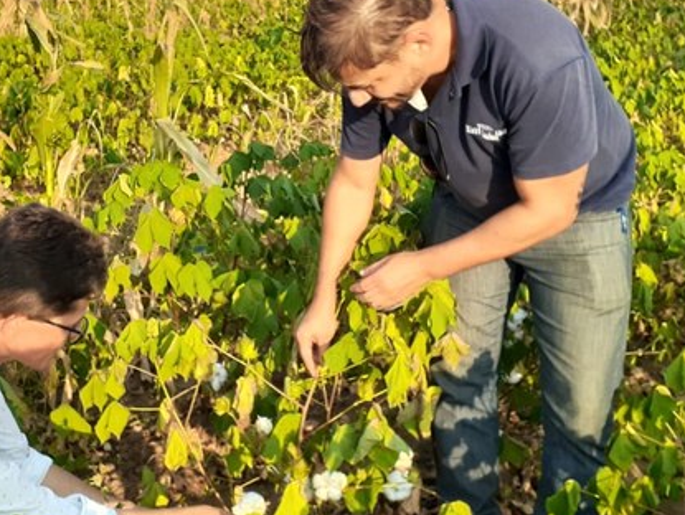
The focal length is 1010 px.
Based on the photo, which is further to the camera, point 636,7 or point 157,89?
point 636,7

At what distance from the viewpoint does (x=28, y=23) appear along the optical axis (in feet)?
12.1

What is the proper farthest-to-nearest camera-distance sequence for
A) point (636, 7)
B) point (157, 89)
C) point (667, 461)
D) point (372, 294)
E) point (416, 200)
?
point (636, 7) → point (157, 89) → point (416, 200) → point (372, 294) → point (667, 461)

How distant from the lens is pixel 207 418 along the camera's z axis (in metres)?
3.66

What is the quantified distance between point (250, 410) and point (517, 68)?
1137 mm

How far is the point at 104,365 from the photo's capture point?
10.6 ft

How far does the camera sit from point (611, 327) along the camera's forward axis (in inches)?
98.8

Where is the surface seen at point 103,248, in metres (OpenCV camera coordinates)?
(-0.51, -0.02, 2.10)

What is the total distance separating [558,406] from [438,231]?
1.78ft

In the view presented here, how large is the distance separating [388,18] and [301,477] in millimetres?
1122

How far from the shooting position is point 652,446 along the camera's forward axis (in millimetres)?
2140

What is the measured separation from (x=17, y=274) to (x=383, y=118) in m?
1.01

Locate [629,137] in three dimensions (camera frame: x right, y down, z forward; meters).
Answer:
(0.71, -0.30, 2.51)

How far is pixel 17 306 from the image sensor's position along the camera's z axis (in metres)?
1.95

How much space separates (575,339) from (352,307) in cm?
55

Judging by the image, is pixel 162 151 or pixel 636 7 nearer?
pixel 162 151

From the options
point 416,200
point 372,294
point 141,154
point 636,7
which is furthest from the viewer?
point 636,7

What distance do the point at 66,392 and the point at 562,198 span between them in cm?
192

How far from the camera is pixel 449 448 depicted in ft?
9.05

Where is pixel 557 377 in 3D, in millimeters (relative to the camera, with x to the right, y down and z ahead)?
(537, 299, 2579)

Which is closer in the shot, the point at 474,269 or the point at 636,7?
the point at 474,269

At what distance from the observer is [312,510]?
3.08 m

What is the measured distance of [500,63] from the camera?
7.07ft
